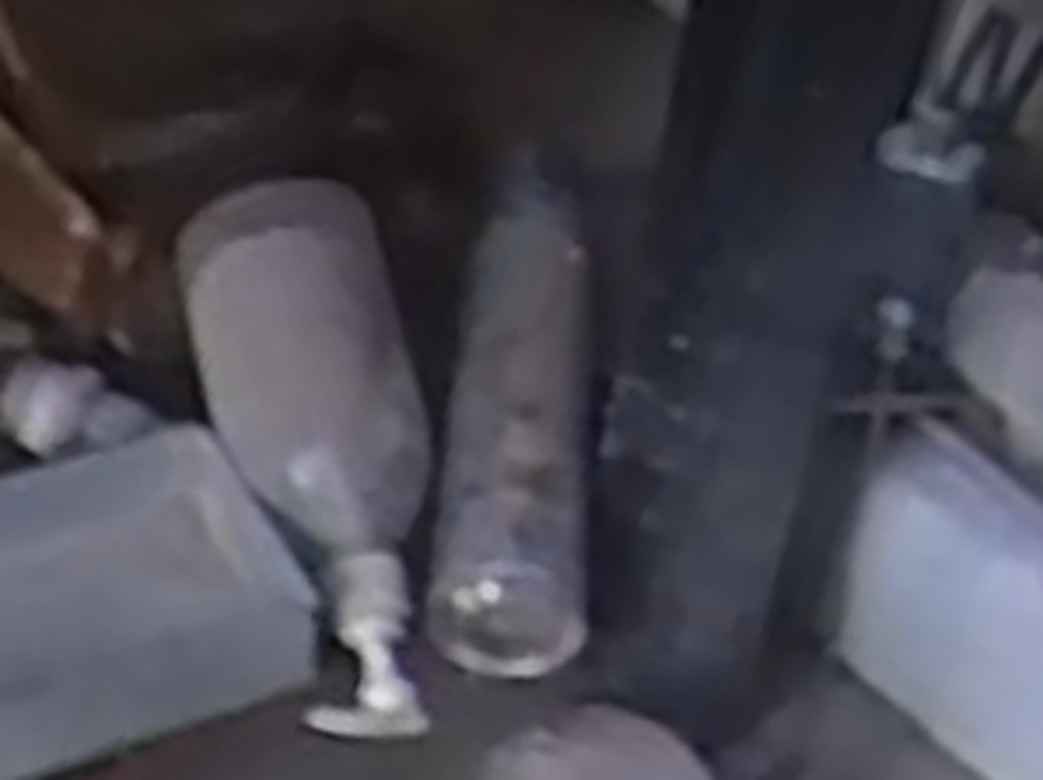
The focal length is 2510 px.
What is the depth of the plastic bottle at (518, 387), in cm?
92.0
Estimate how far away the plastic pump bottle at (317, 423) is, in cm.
90.1
